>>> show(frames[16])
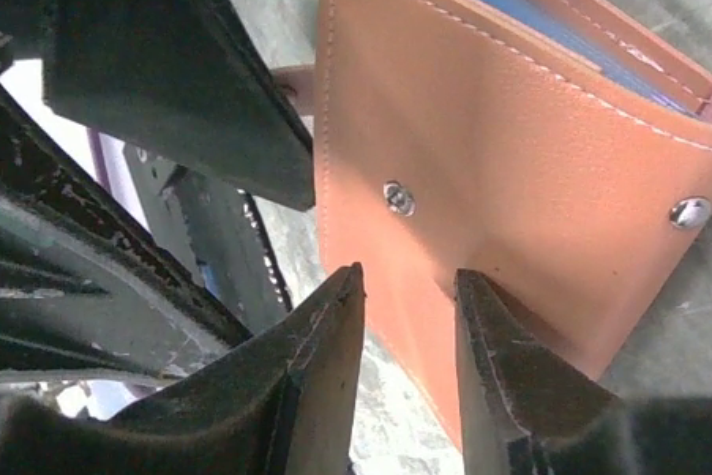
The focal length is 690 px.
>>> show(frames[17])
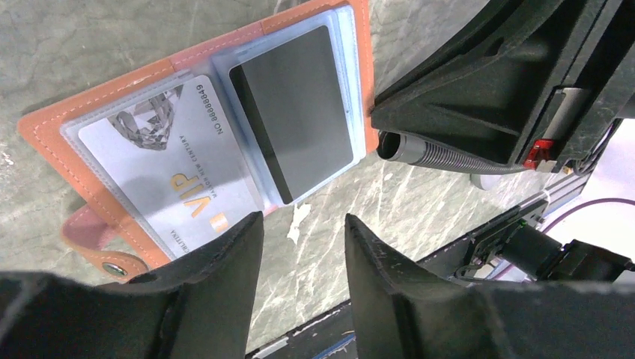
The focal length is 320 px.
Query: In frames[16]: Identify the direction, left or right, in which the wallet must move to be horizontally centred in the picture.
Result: left
